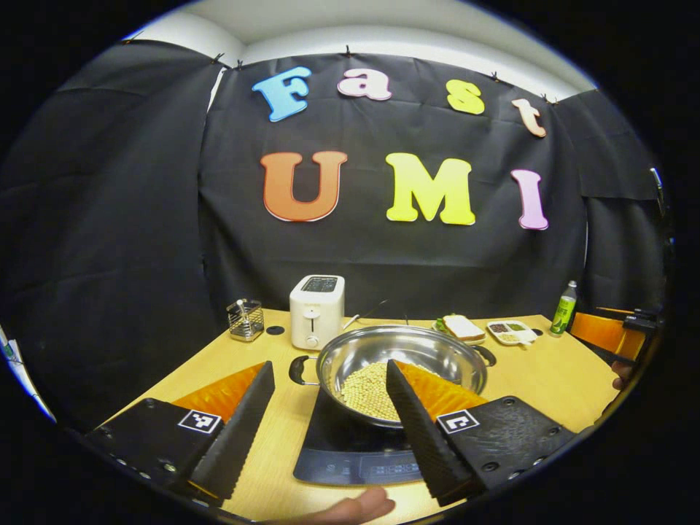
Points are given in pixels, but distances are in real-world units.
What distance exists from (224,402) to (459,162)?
968 millimetres

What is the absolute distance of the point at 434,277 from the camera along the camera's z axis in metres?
0.81

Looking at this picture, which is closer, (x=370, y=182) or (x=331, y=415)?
(x=331, y=415)

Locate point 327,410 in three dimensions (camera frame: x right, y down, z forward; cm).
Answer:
(-3.1, 25.8, 28.9)

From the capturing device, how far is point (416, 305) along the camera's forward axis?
0.83 meters

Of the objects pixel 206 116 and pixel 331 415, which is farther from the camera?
pixel 206 116

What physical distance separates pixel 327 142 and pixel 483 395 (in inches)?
37.37

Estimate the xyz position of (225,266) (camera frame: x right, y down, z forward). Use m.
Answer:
(-0.467, 0.016, 0.790)

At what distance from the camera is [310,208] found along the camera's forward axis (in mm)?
771

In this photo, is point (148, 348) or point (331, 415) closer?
point (331, 415)

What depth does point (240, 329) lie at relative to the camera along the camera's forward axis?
20.46 inches

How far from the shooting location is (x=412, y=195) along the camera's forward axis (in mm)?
779

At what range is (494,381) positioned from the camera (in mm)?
355

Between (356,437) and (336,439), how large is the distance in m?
0.03

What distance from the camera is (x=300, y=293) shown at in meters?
0.52

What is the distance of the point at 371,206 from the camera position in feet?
2.57

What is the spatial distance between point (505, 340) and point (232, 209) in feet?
3.34

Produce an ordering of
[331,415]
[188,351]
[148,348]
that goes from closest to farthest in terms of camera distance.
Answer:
[331,415] < [148,348] < [188,351]

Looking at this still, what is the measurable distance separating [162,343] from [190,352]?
0.13m

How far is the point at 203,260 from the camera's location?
2.493 ft

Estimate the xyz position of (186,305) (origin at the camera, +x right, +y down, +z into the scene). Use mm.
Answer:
(-577, 174, 665)

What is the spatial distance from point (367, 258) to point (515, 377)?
62.4 cm

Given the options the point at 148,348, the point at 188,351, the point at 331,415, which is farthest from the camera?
the point at 188,351
